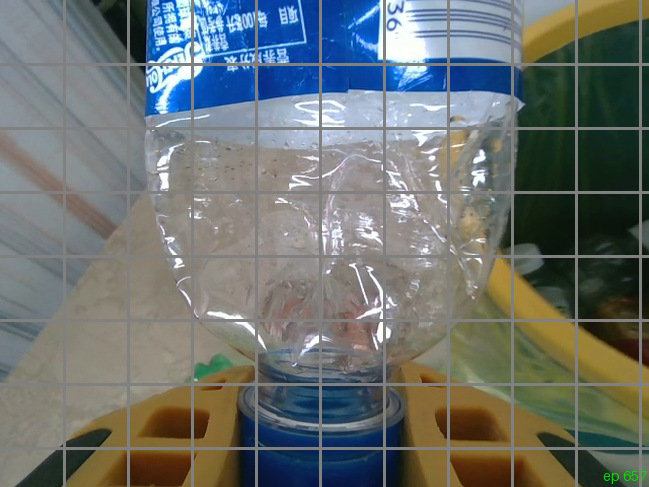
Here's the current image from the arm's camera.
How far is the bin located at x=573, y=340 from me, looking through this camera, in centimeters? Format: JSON {"result_cm": 15.9}
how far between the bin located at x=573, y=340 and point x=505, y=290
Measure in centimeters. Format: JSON {"result_cm": 3.2}
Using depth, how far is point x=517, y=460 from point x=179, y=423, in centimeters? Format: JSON {"result_cm": 5.2}
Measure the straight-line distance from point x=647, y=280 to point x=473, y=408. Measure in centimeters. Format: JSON {"result_cm": 42.4}
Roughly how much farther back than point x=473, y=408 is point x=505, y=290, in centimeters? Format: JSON {"result_cm": 11.0}
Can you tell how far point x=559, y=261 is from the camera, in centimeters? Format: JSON {"result_cm": 40.8}
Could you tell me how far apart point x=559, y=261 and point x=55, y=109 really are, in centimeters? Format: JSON {"result_cm": 78.4}
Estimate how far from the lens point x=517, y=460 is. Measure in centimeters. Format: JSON {"result_cm": 5.5}
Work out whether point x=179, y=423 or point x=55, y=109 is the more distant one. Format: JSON {"result": "point x=55, y=109"}
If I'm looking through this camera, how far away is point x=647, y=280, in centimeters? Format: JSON {"result_cm": 37.9}
